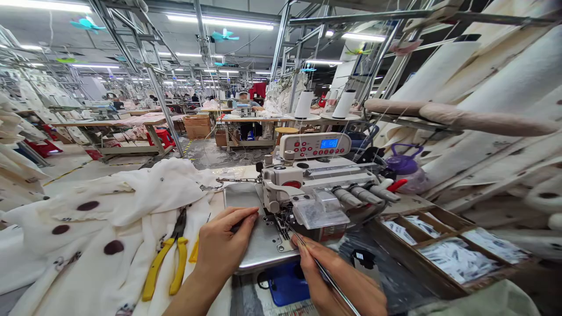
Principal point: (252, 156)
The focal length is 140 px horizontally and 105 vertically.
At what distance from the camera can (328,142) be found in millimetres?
283

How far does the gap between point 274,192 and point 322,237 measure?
6.75 inches

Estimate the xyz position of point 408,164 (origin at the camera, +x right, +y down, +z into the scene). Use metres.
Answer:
(0.436, 0.029, 0.384)

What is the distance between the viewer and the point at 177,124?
364.0 cm

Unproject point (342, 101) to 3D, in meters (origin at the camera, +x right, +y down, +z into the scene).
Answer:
(0.296, -0.245, 0.457)

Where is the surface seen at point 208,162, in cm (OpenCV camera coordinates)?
(-70.3, 10.6, 216.6)

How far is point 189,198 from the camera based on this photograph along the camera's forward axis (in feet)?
1.225

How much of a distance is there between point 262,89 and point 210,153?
7.384 ft

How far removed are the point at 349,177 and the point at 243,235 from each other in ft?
0.714

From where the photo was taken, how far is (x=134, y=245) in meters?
0.268

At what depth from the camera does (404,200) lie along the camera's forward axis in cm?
42.9

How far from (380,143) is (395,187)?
1.677 ft

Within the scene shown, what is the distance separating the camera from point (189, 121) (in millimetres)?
3115

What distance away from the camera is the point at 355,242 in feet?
0.992

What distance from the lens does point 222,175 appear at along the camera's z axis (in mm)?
558

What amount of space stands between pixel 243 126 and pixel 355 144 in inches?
82.48

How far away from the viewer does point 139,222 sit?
300 mm
